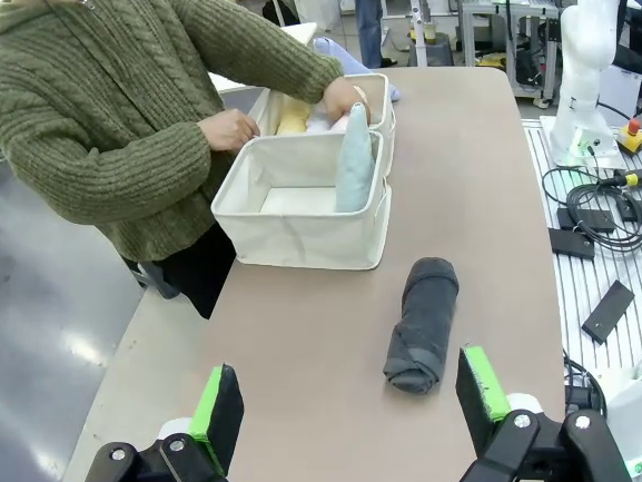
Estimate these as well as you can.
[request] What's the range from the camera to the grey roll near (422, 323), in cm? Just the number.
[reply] 53.5
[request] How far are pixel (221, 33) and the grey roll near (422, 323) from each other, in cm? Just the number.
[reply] 65.8
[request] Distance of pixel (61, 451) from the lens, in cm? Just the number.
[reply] 144.3
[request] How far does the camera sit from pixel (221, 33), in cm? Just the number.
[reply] 72.7
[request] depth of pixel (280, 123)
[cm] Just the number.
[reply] 94.5
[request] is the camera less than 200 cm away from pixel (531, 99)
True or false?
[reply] False
